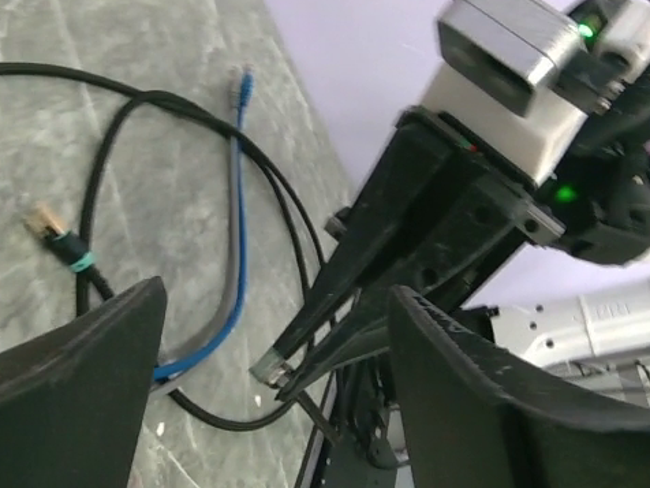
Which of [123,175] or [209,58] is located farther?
[209,58]

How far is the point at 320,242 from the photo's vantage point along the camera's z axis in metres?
0.606

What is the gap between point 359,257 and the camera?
222 mm

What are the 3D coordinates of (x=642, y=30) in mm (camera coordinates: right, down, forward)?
(97, -65, 165)

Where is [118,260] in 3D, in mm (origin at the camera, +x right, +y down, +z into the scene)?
(-126, 10, 318)

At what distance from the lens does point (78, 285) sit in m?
0.283

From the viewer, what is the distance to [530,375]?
3.45 inches

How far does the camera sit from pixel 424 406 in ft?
0.350

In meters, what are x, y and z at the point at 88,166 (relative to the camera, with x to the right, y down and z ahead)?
(-0.145, -0.048, 0.318)

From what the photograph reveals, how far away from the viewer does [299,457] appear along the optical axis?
1.431 feet

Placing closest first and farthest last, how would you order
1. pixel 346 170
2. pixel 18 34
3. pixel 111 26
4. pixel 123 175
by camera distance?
pixel 18 34 → pixel 123 175 → pixel 111 26 → pixel 346 170

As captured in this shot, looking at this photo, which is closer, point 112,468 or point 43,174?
point 112,468

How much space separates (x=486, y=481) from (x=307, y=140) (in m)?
0.616

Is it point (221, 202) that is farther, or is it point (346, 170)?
point (346, 170)

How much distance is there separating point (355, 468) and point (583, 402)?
18.58 inches

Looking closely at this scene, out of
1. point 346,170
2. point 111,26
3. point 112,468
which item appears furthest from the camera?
point 346,170

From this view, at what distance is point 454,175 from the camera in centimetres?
21.4

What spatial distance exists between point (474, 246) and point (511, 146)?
0.139 feet

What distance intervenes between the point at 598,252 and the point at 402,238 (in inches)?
5.85

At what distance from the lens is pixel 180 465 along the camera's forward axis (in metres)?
0.316

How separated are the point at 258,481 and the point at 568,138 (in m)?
0.304

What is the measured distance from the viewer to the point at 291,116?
0.642 m

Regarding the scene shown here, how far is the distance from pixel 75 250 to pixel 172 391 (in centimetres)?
10.7
